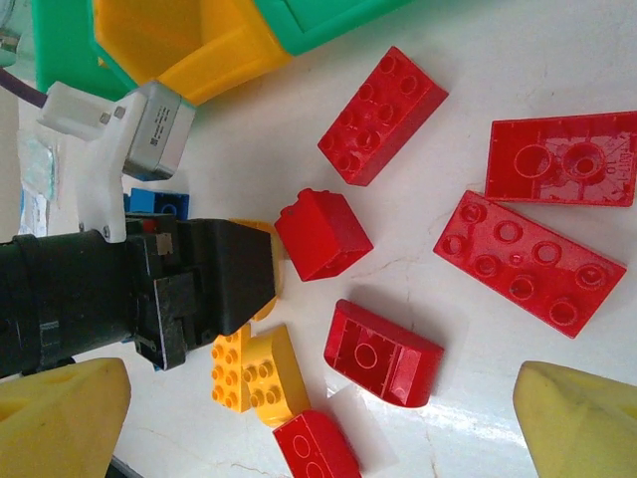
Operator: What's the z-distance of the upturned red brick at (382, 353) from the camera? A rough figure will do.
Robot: ~0.19 m
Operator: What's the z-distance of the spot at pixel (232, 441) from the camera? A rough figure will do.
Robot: ~0.30 m
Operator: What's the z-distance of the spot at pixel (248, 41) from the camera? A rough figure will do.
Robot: ~0.21 m
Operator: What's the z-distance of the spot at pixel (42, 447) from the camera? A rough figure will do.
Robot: ~0.07 m
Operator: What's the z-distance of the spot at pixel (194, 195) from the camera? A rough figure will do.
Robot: ~0.32 m
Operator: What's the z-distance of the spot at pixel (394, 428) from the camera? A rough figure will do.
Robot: ~0.21 m
